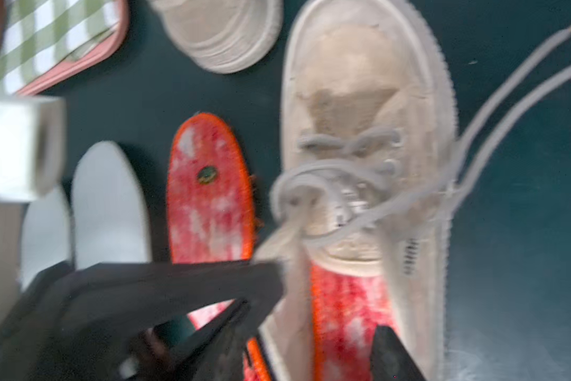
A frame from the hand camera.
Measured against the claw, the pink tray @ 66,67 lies left.
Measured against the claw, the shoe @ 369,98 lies right.
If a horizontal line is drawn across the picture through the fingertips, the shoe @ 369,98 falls above it.
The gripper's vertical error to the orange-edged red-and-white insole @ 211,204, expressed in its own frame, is 2.5 in down.
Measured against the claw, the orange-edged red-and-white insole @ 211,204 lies left.
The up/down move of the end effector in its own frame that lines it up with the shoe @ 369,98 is 1.0 in up.
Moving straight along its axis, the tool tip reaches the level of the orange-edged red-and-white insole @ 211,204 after 6.1 in.
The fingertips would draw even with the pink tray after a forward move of 10.1 in.
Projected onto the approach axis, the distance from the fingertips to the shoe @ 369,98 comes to 4.9 in.
